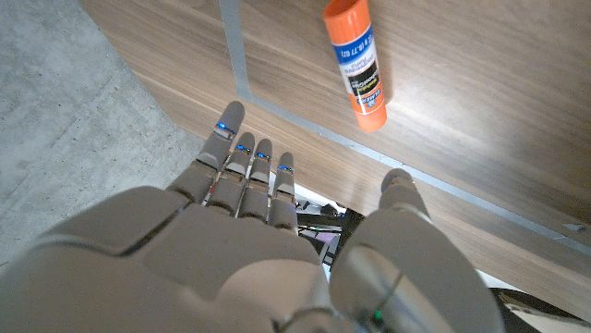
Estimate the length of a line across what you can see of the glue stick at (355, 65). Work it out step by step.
True size ≈ 2.6 cm
Edges: (339, 68), (377, 61)
Size in pixels = √((377 - 339)² + (68 - 61)²) = 39 px
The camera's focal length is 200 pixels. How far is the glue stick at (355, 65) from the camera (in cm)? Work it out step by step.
Distance from the camera = focal length × true size / size in pixels = 200 × 2.6 / 39 = 13.3 cm
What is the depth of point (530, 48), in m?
0.117
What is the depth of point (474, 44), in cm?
12.6
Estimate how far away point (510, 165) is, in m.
0.193
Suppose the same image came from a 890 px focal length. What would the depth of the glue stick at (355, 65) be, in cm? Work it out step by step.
Distance from the camera = focal length × true size / size in pixels = 890 × 2.6 / 39 = 59.3 cm
